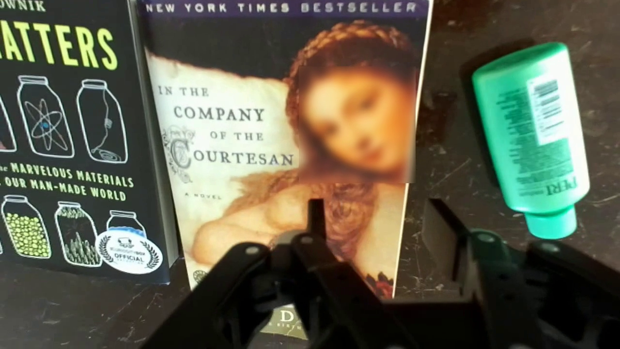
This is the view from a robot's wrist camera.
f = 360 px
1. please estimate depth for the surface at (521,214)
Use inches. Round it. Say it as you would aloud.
Eight inches
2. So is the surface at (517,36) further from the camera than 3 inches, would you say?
Yes
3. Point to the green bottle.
(535,131)
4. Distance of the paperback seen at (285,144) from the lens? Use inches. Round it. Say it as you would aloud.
Seven inches
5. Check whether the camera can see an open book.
No
